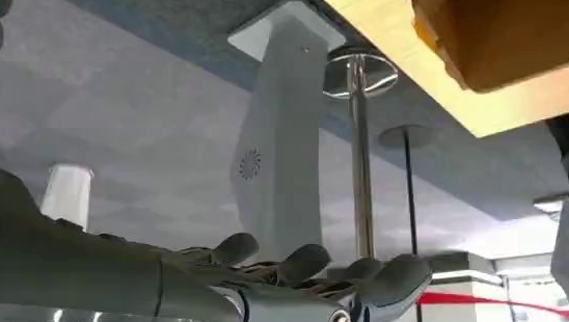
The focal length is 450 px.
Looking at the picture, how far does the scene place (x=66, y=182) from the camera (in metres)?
2.62

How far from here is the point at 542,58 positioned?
20.2cm

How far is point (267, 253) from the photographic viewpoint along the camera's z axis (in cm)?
115.4

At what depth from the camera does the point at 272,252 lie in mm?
1139

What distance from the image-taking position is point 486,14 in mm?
228

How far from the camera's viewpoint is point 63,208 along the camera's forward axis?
2570 millimetres
